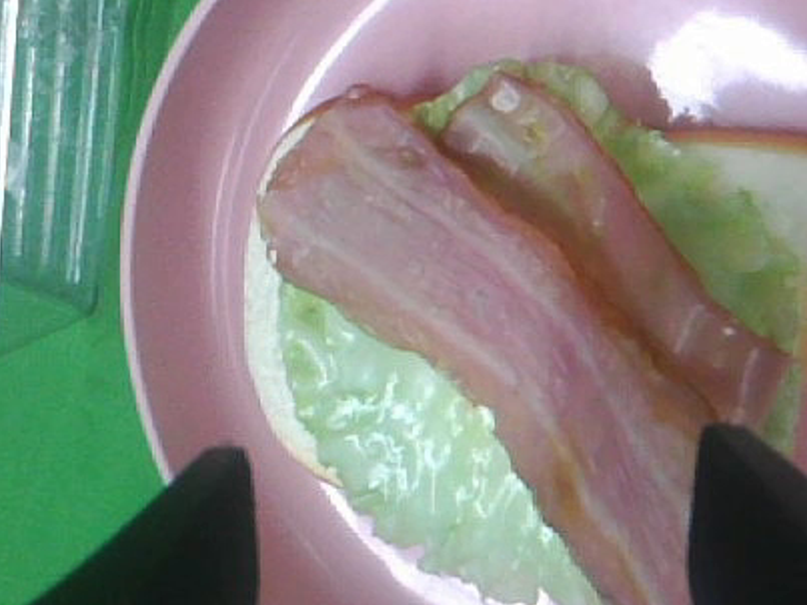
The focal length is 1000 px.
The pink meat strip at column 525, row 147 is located 8.8cm from the end effector's fingertips.
